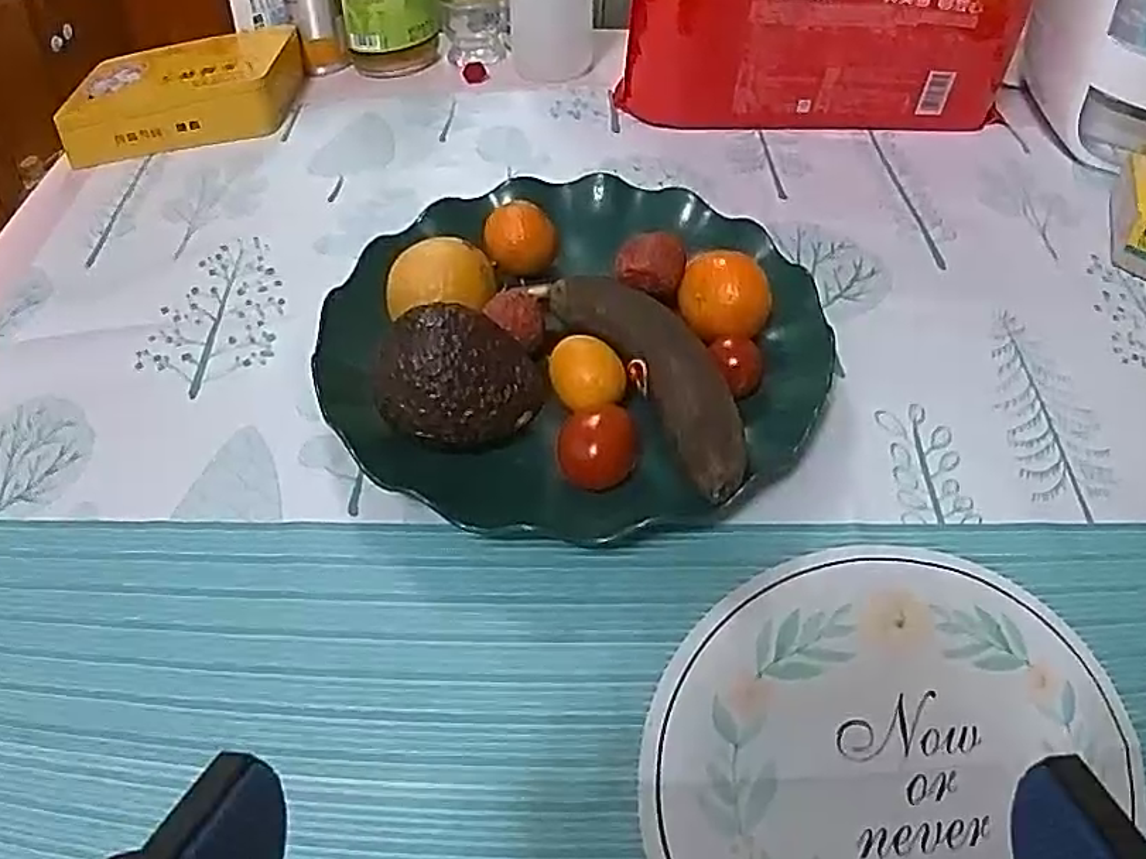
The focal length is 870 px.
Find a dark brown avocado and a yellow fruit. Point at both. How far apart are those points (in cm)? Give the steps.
Dark brown avocado: pixel (455, 376), depth: about 33.0 cm
Yellow fruit: pixel (440, 276), depth: about 37.4 cm
Difference in the image plane: about 5.7 cm
Depth difference = 37.4 - 33.0 = 4.4 cm
Total distance = sqrt(difference in the image plane^2 + depth difference^2) = sqrt(5.7^2 + 4.4^2) = 7.2 cm
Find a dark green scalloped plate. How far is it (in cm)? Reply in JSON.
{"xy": [792, 406], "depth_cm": 37.4}
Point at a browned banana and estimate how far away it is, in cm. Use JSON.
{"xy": [666, 379], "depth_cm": 35.3}
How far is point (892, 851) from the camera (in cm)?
28.2
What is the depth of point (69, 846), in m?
0.260
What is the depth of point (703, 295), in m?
0.389
